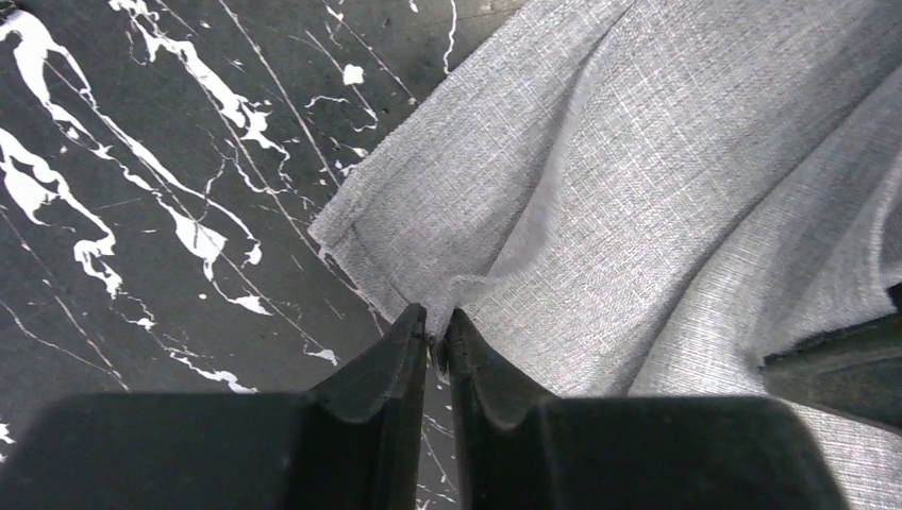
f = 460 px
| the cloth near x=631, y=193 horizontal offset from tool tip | right by 0.062 m |
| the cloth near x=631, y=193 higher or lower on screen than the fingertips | higher |
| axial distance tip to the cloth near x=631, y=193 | 0.027 m |
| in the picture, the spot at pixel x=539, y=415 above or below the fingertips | below |
